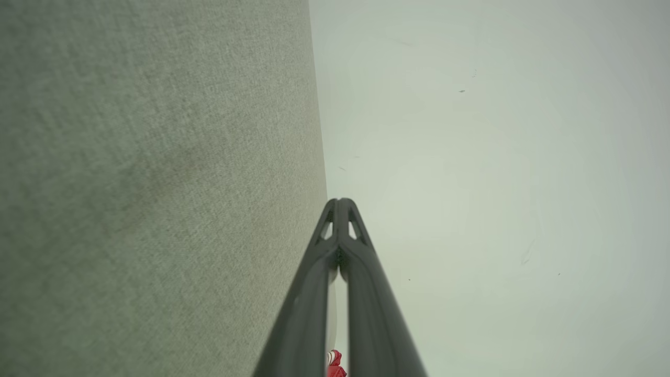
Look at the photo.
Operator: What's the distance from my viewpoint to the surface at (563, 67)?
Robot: 37.6 centimetres
